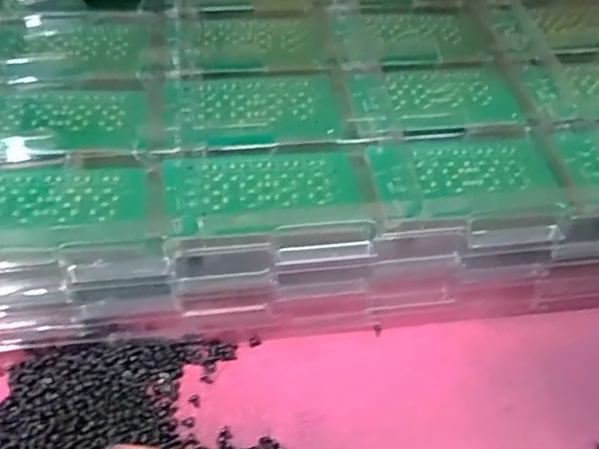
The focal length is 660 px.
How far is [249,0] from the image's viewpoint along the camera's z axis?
0.481 metres

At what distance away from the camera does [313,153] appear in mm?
388

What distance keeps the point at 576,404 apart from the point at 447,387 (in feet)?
0.234

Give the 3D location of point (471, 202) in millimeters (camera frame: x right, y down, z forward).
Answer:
(95, -12, 364)

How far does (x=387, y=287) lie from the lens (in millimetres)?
375

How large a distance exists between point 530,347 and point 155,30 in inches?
12.43

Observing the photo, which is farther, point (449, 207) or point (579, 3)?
point (579, 3)

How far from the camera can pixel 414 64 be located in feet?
1.448

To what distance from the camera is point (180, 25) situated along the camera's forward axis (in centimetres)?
45.5

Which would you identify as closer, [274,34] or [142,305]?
[142,305]

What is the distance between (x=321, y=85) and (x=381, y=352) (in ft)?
0.570

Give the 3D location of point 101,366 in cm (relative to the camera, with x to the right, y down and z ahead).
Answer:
(-10.2, 7.3, 34.5)

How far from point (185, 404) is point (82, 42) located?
250 mm

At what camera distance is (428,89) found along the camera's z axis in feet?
1.398

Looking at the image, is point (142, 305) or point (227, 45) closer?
point (142, 305)

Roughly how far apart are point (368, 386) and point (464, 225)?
10.0 cm

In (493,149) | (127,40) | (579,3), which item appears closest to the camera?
(493,149)

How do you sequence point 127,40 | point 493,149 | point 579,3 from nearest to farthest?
point 493,149, point 127,40, point 579,3

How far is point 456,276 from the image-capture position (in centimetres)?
37.0

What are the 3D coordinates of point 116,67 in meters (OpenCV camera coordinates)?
(-0.117, -0.101, 0.424)

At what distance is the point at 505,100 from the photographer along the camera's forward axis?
0.419 meters

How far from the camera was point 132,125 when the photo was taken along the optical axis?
0.395 m

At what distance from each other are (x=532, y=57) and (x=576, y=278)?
16.0cm
